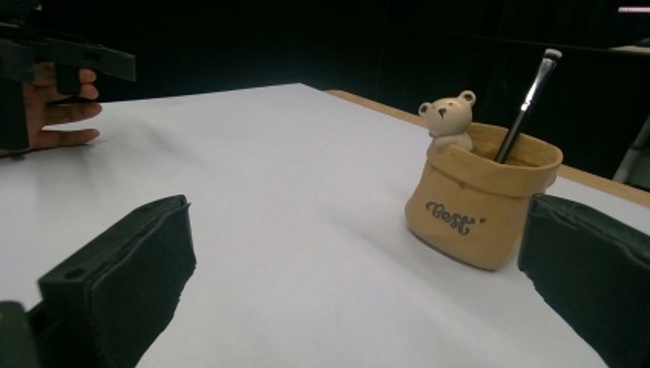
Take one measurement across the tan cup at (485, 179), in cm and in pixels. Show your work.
Real size ≈ 9.9 cm
Opposite edges: (455, 256), (505, 129)
Apparent size = √((505 - 455)² + (256 - 129)²) = 136 px
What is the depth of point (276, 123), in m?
0.465
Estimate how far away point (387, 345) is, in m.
0.170
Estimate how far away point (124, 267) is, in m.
0.061
